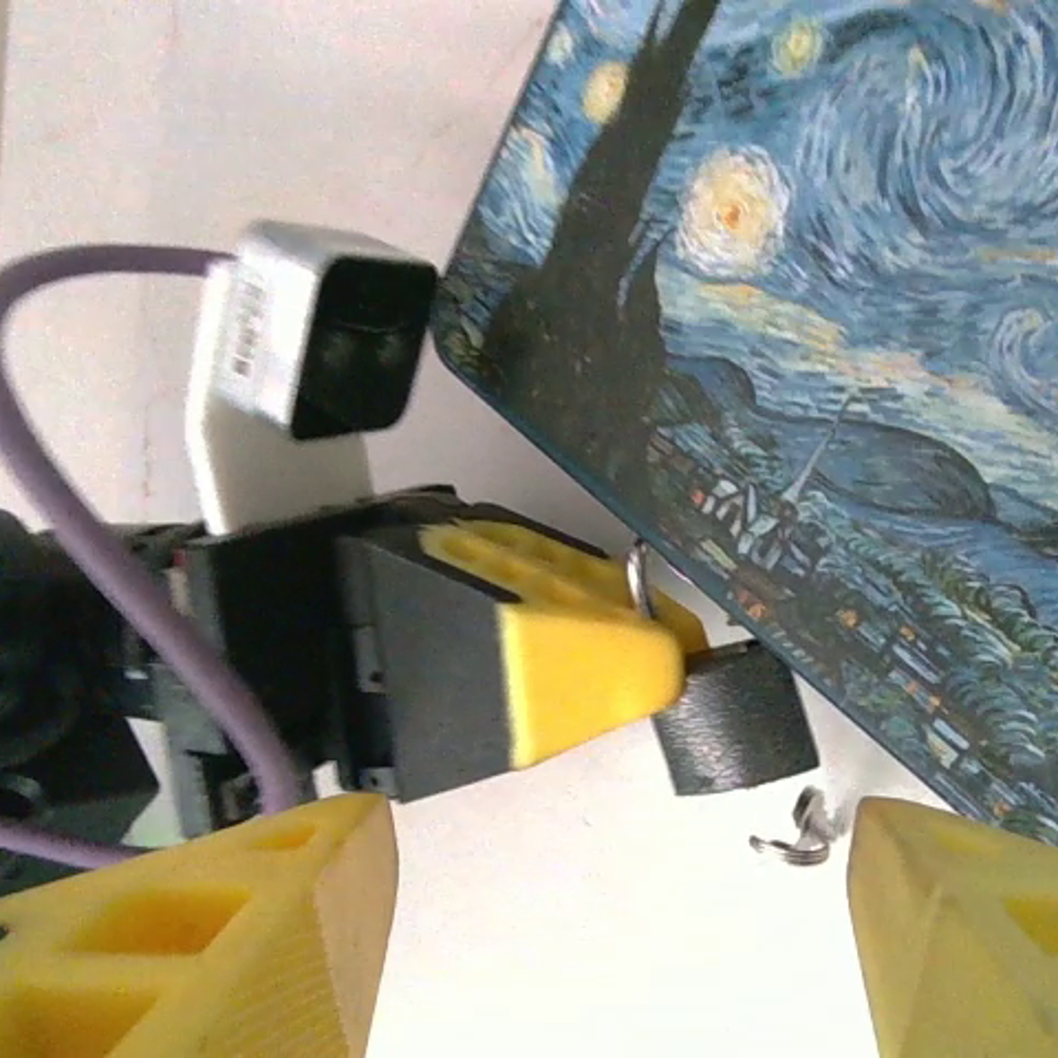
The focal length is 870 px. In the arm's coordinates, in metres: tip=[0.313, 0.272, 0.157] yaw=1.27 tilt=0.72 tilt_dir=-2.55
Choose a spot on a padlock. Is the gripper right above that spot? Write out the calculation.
Padlock: at (730, 719)
Going straight down, the gripper lands at: (844, 708)
Error right in the picture ≈ -0.027 m
Error up in the picture ≈ -0.008 m
Picture right, in the arm's axes = (cos(yaw), sin(yaw)) = (cos(1.27), sin(1.27)) = (0.296, 0.955)
Picture up, in the arm's axes = (-sin(yaw), cos(yaw)) = (-0.955, 0.296)
Move = error right · picture right + error up · picture up = -0.027 · (0.296, 0.955) + (-0.008) · (-0.955, 0.296) = (0.000, -0.028) m
New position = tip + move = (0.313, 0.272) + (0.000, -0.028) = (0.313, 0.244) m
Distance to move = √(0.000² + (-0.028)²) = 0.028 m
Lined up (within 0.02 m)? 0.028 ≥ 0.02, so no
